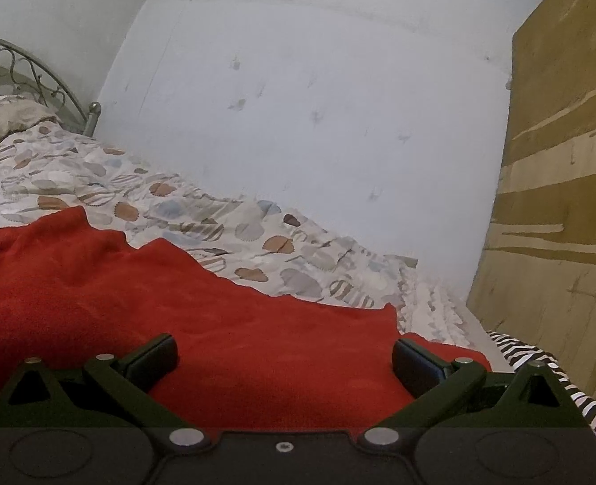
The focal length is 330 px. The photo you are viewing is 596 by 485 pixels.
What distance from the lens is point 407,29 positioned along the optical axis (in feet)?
4.79

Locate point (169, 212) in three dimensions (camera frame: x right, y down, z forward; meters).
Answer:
(-0.249, -0.061, 0.613)

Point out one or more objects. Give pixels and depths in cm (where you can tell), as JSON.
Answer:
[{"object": "wooden panel", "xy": [570, 199]}, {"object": "pale wall", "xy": [303, 132], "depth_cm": 153.0}, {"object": "pillow", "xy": [1, 125]}, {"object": "curled metal headboard", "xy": [14, 69]}]

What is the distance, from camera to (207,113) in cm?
158.3

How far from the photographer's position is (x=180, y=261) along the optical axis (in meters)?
0.27

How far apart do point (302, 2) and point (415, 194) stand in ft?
4.05

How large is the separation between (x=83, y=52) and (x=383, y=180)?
1788 millimetres

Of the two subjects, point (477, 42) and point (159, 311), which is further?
point (477, 42)

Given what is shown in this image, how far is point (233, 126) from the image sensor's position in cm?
156.8

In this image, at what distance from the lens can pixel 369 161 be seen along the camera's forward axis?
4.910ft

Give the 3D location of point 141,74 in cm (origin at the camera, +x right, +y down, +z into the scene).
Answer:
(-90.7, -100.5, 162.9)

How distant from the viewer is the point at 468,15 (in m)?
1.41

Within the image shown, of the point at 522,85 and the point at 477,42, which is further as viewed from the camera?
the point at 477,42

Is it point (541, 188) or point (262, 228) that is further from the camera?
point (541, 188)

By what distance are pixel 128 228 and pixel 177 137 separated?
4.163 ft

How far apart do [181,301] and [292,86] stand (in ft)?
5.13

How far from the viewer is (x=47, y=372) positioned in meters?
0.07

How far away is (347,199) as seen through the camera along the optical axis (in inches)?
59.44
